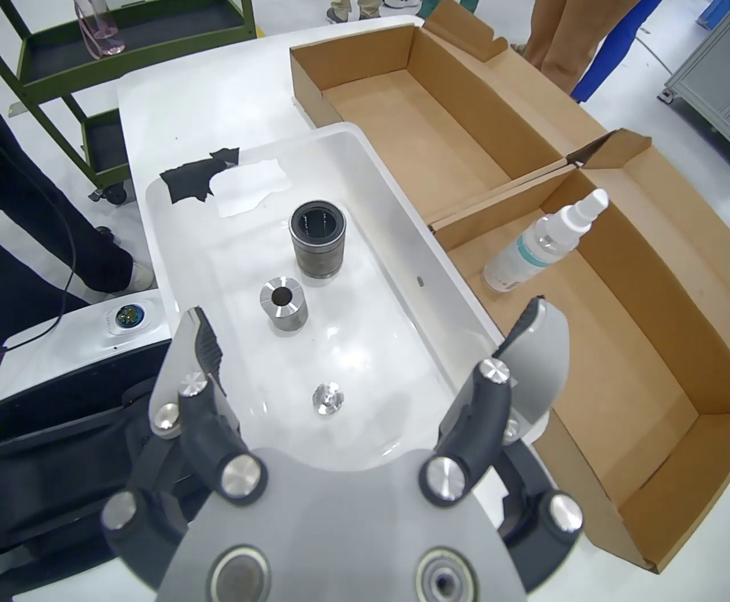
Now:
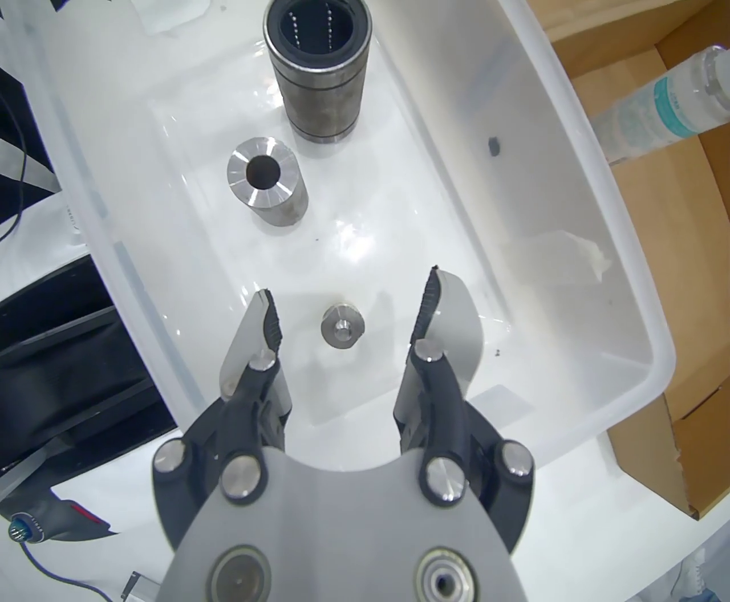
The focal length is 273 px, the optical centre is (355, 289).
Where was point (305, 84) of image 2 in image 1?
[310, 251]
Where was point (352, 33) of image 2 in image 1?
[336, 227]
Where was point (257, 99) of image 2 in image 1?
[279, 253]
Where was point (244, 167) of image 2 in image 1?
[271, 293]
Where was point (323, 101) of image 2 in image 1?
[320, 258]
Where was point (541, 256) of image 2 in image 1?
[460, 345]
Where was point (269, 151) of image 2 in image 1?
[286, 284]
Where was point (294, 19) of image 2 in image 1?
[305, 219]
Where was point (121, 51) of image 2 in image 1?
[202, 225]
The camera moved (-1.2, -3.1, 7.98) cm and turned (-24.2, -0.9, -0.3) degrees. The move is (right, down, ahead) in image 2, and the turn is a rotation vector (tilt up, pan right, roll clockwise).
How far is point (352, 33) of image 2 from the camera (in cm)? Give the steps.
Match in image 1: (336, 227)
Lens distortion: too large to triangulate
Depth ≈ 12.2 cm
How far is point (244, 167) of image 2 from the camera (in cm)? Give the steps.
Match in image 1: (271, 293)
Lens distortion: small
With the camera's turn undone = (271, 293) rotated by (24.2, 0.9, 0.3) degrees = (269, 171)
Parallax in x = 269 - 244 = 25 px
Pixels from centre = 269 - 355 = -86 px
Depth = (focal length * move right - pixels from centre * move ahead) / parallax = (273 * (-1.2) - (-86) * 7.98) / 25 = (-327.6 - (-686.28)) / 25 = 358.68 / 25 = 14.3 cm
